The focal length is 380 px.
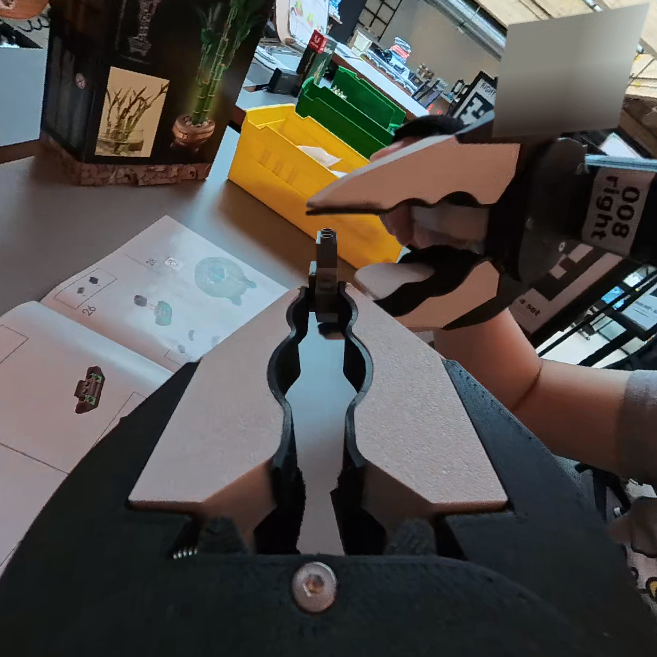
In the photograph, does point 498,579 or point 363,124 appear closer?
point 498,579

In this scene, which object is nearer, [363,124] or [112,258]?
[112,258]

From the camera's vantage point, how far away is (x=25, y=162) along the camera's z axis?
1.181ft

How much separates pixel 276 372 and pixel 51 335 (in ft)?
0.759

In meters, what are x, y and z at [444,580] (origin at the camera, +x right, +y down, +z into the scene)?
(0.015, 0.033, 0.051)

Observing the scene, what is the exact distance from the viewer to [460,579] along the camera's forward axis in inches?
2.03

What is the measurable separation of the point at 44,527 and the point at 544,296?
0.770 meters

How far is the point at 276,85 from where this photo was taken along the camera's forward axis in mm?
1003

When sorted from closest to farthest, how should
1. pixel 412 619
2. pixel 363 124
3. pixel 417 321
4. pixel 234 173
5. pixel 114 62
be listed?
pixel 412 619 < pixel 417 321 < pixel 114 62 < pixel 234 173 < pixel 363 124

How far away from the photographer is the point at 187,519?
2.47 inches

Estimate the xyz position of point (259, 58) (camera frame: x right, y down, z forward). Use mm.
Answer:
(-228, -888, 1219)

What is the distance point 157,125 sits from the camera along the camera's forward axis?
399mm

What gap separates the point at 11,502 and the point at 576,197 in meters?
0.332

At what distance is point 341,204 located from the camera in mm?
135

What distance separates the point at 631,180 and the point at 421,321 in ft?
0.395

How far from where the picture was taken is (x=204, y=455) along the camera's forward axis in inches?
2.85

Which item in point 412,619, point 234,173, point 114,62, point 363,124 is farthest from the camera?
point 363,124

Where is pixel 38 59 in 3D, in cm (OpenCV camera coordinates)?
(-39.3, -36.7, 50.3)

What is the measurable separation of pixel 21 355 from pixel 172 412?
219 mm

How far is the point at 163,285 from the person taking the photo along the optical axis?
1.153 ft

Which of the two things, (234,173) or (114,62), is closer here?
(114,62)

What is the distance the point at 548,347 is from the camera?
2.395 meters

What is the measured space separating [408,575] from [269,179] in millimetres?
567
